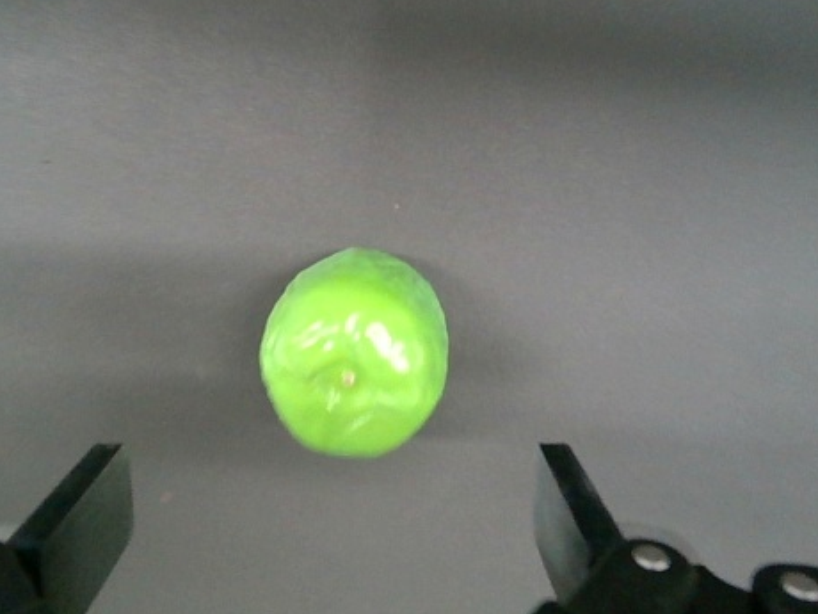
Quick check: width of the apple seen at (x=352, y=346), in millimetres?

Approx. 69 mm.

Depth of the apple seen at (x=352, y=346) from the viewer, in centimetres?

Approx. 24.0 cm.

